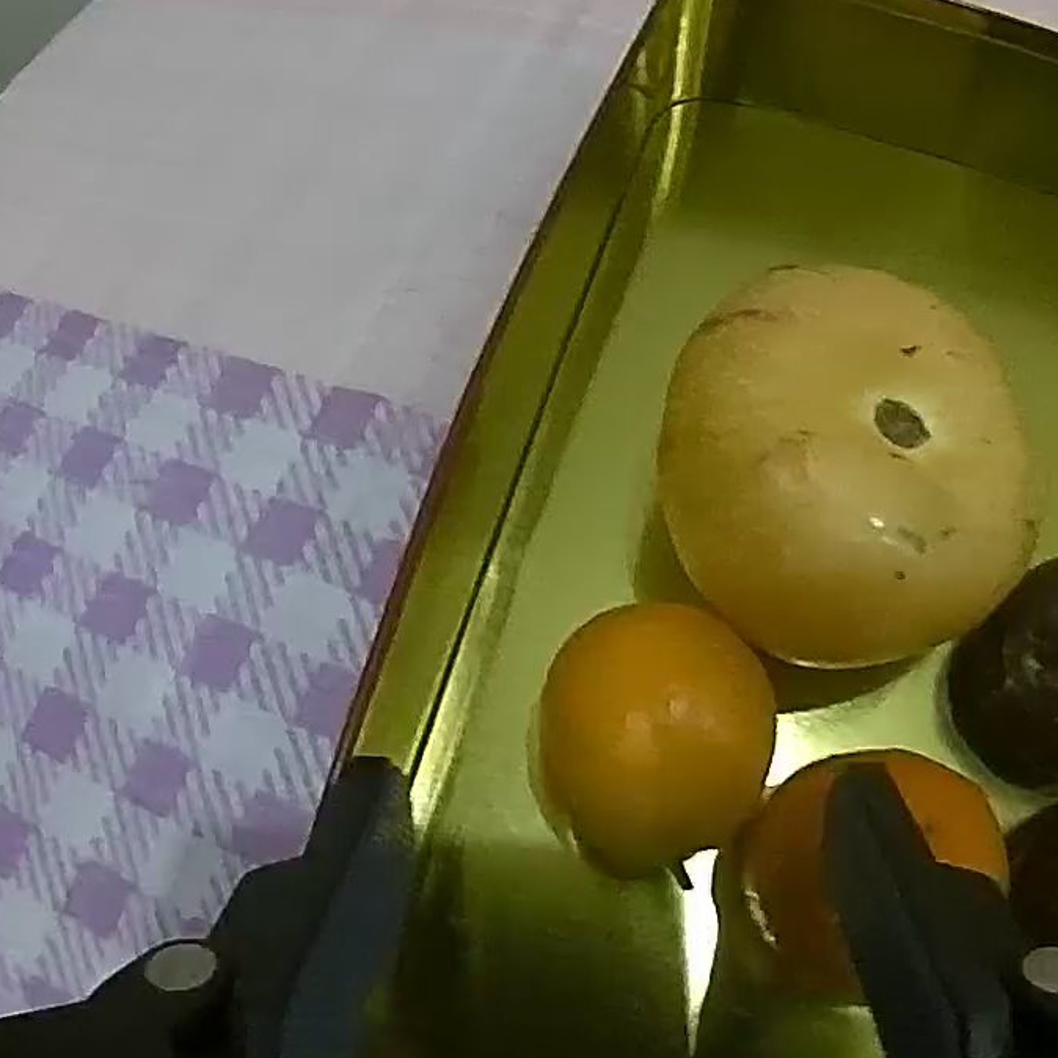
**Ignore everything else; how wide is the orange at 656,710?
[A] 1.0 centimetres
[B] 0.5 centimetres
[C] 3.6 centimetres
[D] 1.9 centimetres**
C

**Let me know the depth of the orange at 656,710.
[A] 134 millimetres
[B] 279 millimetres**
A

